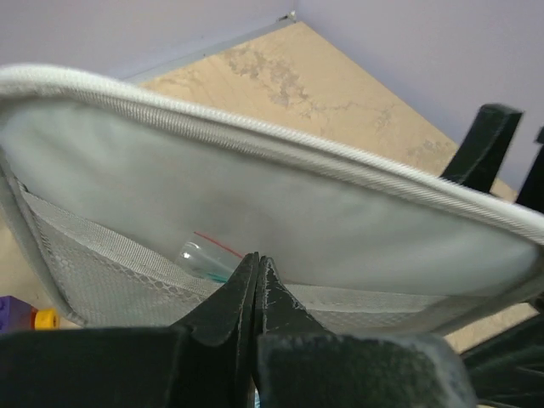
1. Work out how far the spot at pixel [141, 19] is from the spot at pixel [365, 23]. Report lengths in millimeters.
About 430 mm.
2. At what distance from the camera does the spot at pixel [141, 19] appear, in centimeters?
48.1 cm or so.
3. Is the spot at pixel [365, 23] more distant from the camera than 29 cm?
Yep.
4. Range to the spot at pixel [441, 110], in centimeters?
About 65.4 cm.
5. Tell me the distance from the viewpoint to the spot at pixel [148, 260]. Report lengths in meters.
I'd say 0.161 m.
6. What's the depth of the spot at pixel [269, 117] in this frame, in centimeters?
About 54.6 cm from the camera.
